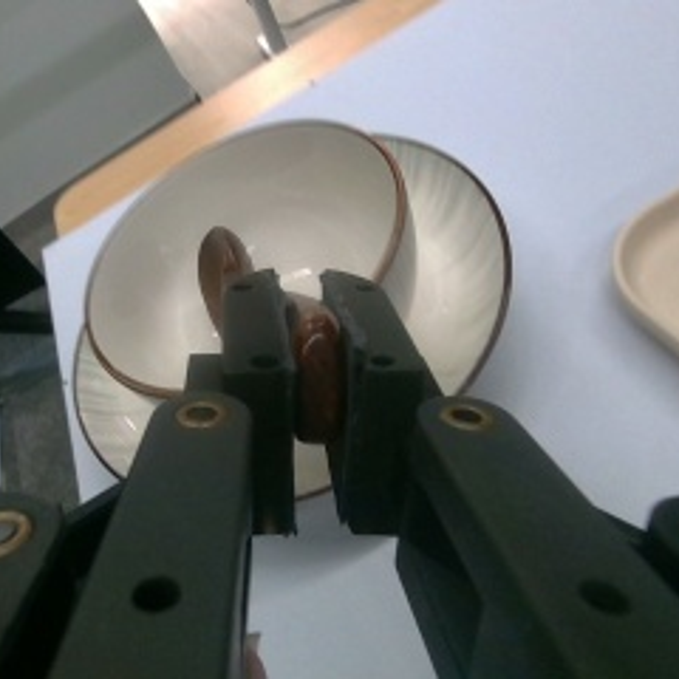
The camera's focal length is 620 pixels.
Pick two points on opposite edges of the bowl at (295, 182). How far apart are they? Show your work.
Real size ≈ 11.3 cm
Edge pixels: (87, 328), (392, 161)
Size in the image = √((392 − 87)² + (328 − 161)²) = 348 px
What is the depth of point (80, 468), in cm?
26.3
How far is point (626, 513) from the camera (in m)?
0.174
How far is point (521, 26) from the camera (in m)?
0.327
